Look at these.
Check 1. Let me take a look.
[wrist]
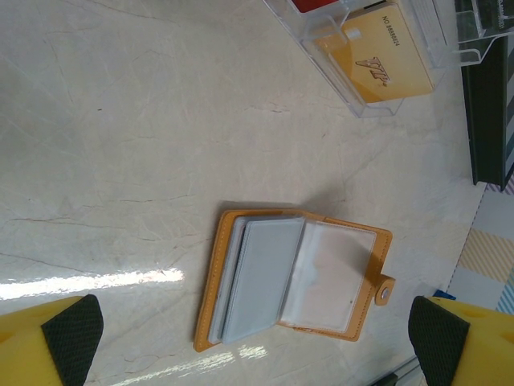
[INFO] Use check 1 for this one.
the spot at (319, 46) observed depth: 22 centimeters
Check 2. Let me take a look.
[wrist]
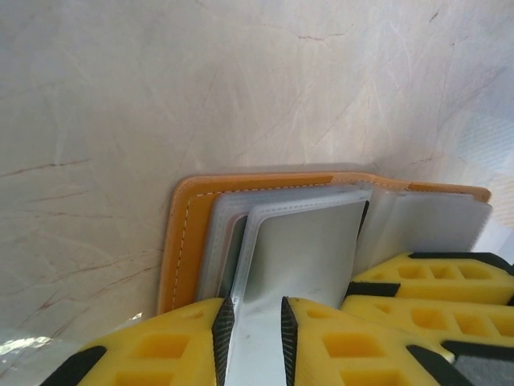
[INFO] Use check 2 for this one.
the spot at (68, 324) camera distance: 7 centimeters
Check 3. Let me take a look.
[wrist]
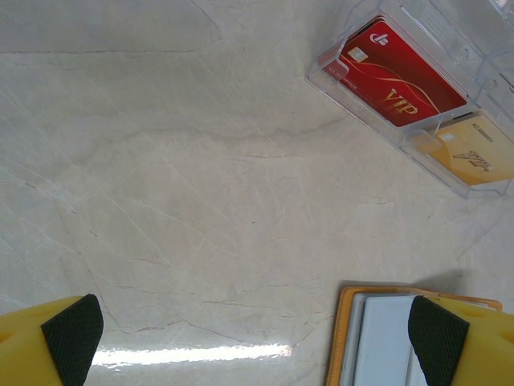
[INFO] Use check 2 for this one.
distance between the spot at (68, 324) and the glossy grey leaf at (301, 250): 7 centimeters
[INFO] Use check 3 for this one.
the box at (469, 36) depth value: 28 centimeters
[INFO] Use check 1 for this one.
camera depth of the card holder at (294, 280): 26 centimeters
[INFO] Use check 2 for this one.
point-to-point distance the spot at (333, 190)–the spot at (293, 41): 5 centimeters
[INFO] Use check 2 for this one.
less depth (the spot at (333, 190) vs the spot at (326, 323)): the spot at (326, 323)
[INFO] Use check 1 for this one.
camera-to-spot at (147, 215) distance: 17 centimeters
